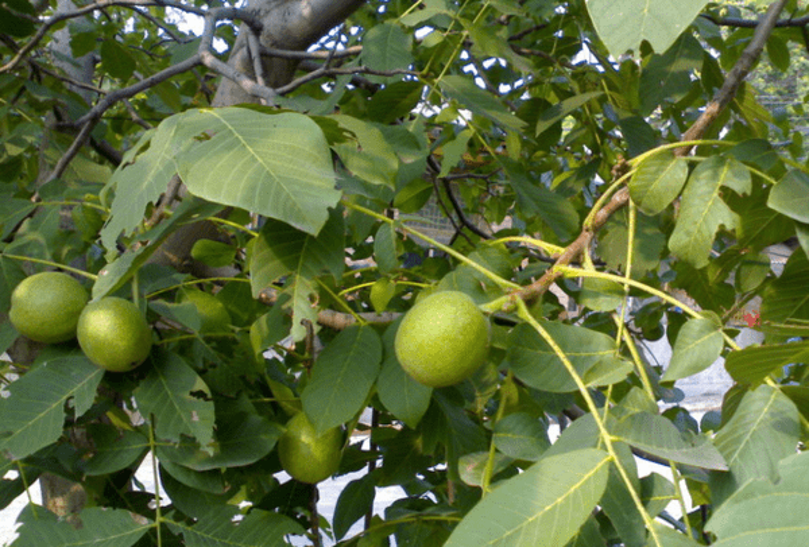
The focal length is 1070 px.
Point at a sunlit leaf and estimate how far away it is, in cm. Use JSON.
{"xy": [260, 165], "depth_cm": 51.0}
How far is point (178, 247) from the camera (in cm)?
83.6
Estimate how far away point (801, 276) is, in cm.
68.1
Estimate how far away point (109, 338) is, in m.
0.60
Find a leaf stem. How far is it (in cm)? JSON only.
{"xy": [642, 287], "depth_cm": 53.7}
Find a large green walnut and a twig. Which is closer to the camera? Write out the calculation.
Large green walnut: pixel (442, 340), depth ≈ 54.9 cm
Twig: pixel (340, 73), depth ≈ 79.1 cm
Depths: 54.9 < 79.1
Closer: large green walnut
